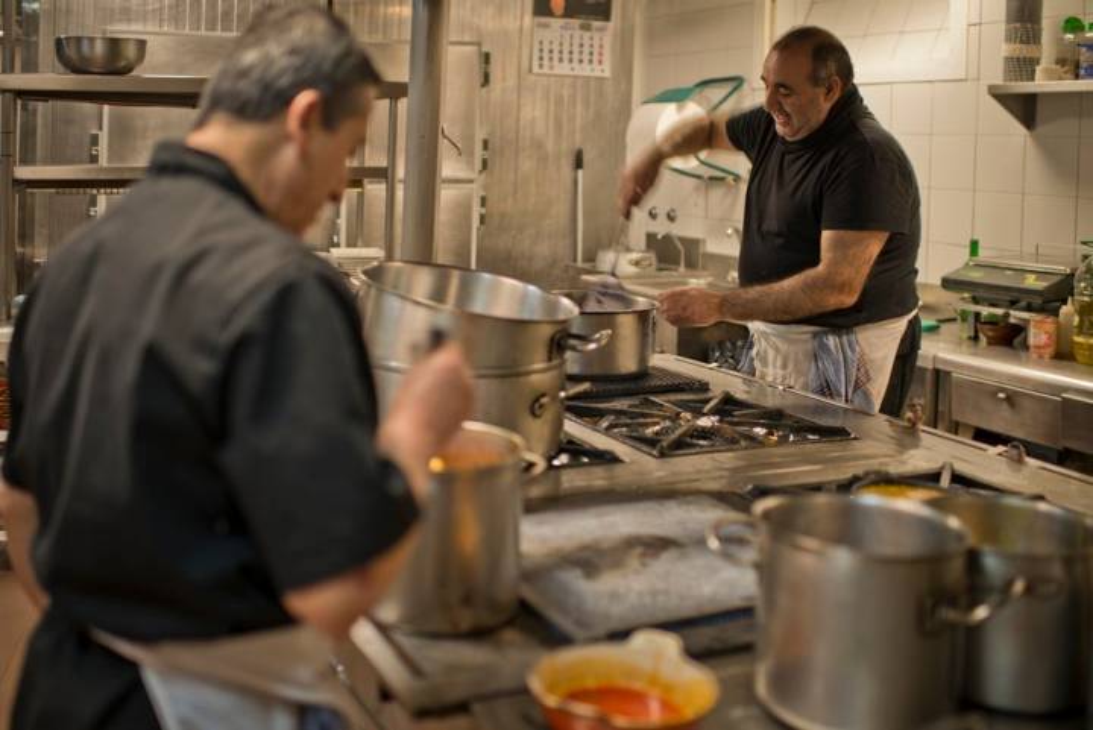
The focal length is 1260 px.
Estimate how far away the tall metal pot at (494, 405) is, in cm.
209.2
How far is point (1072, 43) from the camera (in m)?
3.988
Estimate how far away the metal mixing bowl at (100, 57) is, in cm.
399.0
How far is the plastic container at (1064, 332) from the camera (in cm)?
394.3
